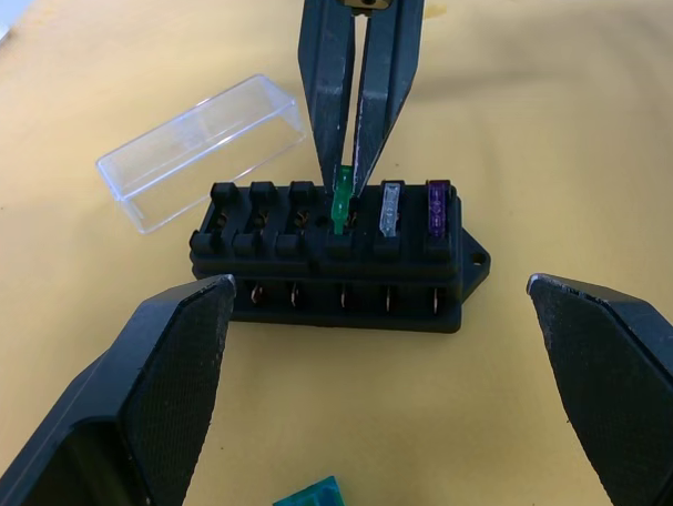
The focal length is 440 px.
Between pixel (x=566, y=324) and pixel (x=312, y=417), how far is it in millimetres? 91
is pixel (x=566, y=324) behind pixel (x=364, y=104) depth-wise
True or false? False.
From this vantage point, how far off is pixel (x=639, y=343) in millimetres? 66
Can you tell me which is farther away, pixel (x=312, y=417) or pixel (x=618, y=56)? pixel (x=618, y=56)
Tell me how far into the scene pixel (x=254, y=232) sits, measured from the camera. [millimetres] 159
